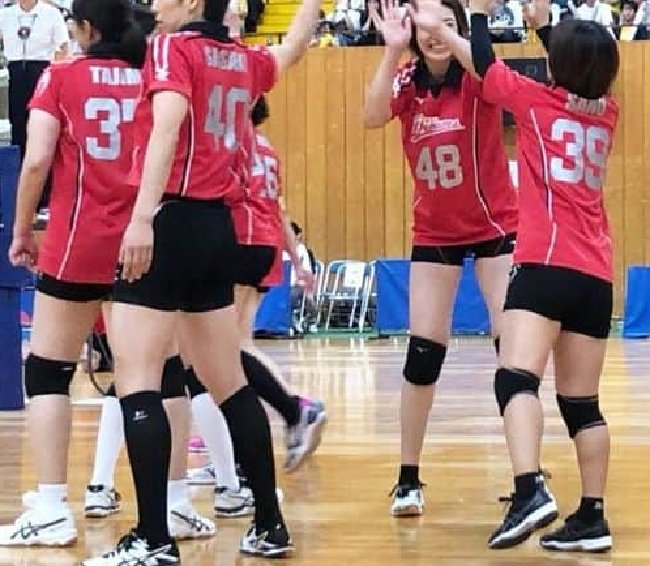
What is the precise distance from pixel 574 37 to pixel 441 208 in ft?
4.13

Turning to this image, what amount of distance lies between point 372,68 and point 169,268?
60.9 ft

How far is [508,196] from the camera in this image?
7549mm

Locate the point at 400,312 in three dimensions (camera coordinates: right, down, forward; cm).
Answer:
(83, 32, 2194)

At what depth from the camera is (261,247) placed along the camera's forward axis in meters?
7.27

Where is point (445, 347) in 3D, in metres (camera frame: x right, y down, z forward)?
(0.45, 0.24, 7.41)

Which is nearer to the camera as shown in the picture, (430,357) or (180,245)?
(180,245)

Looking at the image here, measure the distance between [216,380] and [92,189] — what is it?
2.80ft

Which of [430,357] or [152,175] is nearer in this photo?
[152,175]

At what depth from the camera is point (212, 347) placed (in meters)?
6.28

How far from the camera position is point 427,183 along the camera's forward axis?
7474mm

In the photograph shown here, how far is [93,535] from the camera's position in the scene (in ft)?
23.1

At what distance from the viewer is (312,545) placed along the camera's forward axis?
668cm

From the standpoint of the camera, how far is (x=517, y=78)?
633cm

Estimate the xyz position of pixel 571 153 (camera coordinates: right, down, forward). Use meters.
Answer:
(0.80, -0.42, 6.46)

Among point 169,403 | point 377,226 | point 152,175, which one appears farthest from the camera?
point 377,226

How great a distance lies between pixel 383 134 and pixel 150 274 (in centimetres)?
1883

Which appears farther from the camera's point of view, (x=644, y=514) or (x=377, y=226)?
(x=377, y=226)

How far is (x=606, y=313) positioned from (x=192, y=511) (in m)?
1.61

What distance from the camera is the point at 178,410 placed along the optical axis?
7080mm

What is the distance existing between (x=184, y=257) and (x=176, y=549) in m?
0.94

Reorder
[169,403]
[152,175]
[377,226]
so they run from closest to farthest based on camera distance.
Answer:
[152,175], [169,403], [377,226]

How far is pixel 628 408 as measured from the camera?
1204 cm
